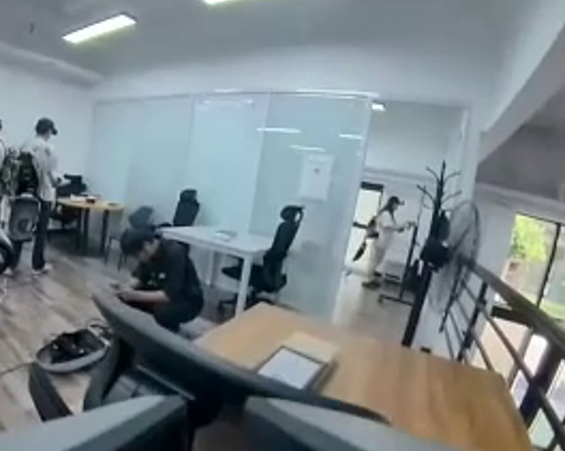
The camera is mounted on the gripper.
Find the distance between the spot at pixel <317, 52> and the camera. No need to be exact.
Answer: 11 ft
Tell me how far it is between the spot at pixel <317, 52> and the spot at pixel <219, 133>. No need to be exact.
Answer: 5 ft
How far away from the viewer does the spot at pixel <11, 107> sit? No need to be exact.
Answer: 11 ft
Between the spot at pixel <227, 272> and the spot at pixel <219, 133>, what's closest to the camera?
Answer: the spot at pixel <227, 272>
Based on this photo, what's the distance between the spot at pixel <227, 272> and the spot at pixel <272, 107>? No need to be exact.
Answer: 6 ft
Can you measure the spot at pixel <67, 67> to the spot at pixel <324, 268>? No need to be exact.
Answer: 15 ft
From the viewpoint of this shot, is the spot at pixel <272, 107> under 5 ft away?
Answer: no
